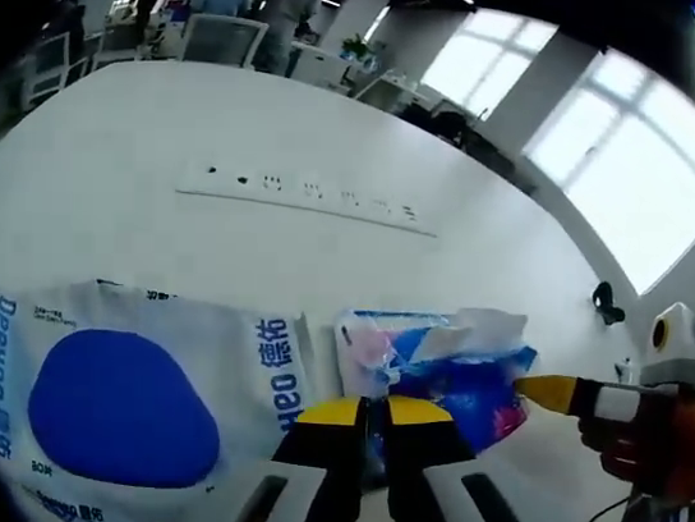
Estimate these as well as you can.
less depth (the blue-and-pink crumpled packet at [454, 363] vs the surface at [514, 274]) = blue-and-pink crumpled packet at [454, 363]
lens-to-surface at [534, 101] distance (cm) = 189.5
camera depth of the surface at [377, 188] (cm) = 33.6
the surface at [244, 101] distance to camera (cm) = 37.7
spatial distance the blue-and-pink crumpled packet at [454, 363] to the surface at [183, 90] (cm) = 54.1
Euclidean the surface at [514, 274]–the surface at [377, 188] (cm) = 25.1
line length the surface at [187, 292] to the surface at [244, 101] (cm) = 37.9
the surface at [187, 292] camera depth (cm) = 14.2
